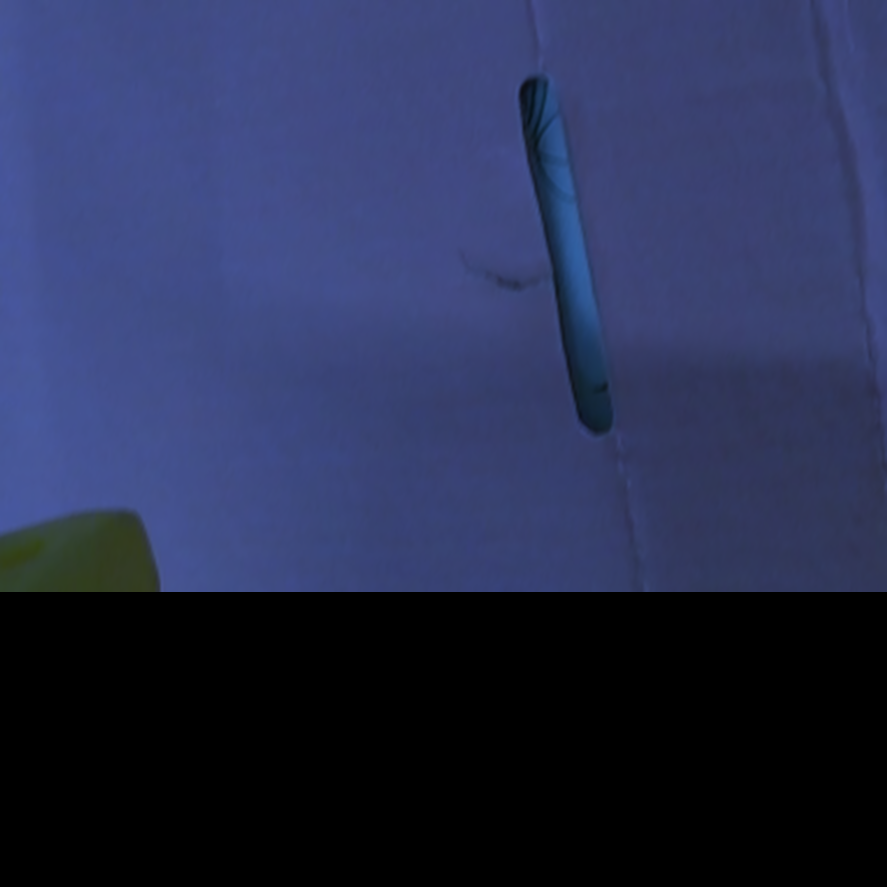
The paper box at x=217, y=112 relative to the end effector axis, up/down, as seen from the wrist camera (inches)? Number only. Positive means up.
1.3
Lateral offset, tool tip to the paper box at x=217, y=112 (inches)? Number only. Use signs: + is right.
-1.7
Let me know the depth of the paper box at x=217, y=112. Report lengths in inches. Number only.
4.5
